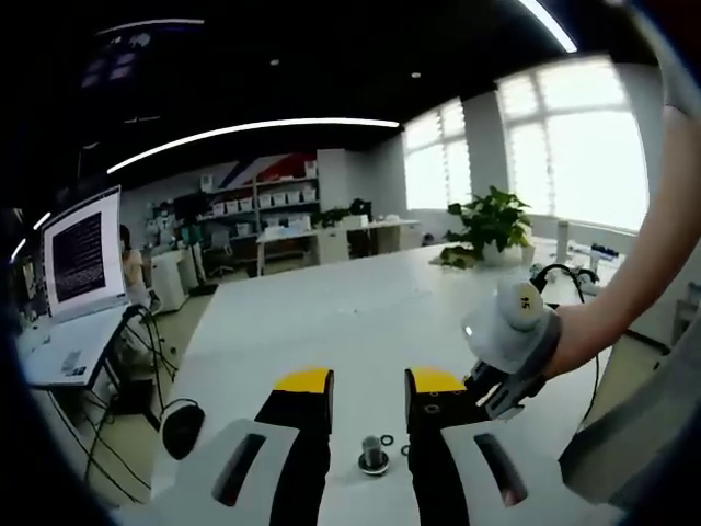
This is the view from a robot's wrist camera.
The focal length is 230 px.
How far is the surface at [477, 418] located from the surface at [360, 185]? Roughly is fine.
6.0 m.

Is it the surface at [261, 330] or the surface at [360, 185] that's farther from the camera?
The surface at [360, 185].

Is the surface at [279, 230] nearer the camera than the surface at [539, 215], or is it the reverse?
The surface at [539, 215].

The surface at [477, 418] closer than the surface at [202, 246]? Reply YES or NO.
YES.

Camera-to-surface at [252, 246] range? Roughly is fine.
4.8 m.

